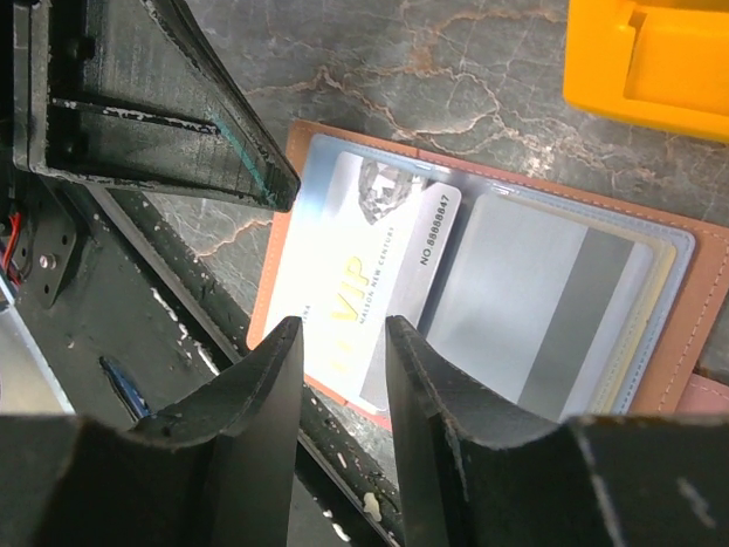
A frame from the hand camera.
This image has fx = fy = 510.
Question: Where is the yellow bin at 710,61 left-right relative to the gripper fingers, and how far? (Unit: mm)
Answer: The lateral move that lines the hand up with the yellow bin at 710,61 is 77 millimeters to the right.

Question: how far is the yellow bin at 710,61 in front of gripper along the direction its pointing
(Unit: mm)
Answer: To be level with the yellow bin at 710,61, the gripper must still advance 19 millimeters.

